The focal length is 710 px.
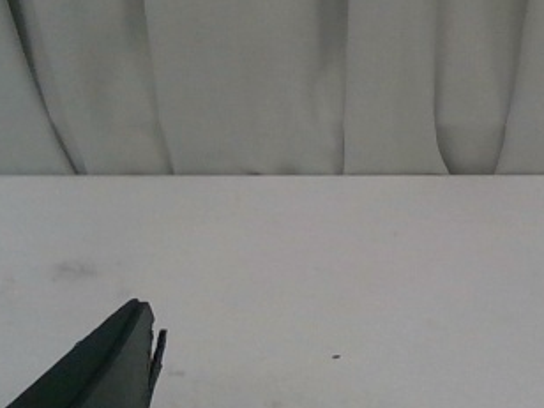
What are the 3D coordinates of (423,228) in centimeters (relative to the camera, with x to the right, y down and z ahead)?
(11.8, 1.9, 54.2)

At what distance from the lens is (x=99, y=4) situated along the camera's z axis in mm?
504

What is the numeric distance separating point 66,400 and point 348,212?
19.30 inches

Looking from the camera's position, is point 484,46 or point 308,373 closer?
point 308,373

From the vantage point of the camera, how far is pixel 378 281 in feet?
1.632

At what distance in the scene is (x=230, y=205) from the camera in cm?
58.1

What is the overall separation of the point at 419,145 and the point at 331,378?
8.85 inches

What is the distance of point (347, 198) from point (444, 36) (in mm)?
157

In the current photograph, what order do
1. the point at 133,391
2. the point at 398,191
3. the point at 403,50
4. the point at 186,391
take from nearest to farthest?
the point at 133,391, the point at 186,391, the point at 403,50, the point at 398,191

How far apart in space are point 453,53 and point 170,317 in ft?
0.906

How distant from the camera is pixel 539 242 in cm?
51.8

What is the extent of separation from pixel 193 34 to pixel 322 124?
12.7cm

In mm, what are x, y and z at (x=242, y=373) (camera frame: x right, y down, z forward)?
(-16, 102, 439)

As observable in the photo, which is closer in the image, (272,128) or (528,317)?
(528,317)

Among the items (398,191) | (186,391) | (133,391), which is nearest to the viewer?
(133,391)

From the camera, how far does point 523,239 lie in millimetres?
523

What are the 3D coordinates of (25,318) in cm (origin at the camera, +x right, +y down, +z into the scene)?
(-16.2, 7.5, 49.5)

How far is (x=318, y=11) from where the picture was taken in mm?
488

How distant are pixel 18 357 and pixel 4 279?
0.083 m

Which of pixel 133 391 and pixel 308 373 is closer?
pixel 133 391

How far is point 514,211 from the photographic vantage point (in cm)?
55.2

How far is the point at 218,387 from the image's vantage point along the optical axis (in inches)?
16.98

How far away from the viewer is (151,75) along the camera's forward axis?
540 mm
